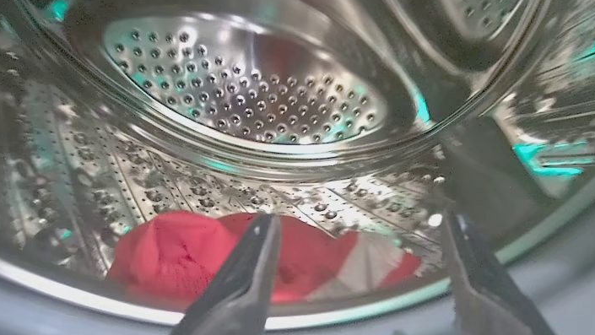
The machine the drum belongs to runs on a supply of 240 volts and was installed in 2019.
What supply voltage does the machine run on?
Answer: It runs on 240 volts.
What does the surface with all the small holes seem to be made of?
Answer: It seems to be made of shiny metal.
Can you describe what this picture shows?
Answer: A gripper's two dark fingers reach into what looks like a washing machine drum, where some fabric lies at the bottom.
Is the drum at (240, 85) more than 26 cm from where the picture was taken?
Answer: Yes
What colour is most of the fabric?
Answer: Mostly red.
Depth estimate for the surface at (446, 46), please. Tell me briefly.
Answer: Estimated at 38.8 cm.
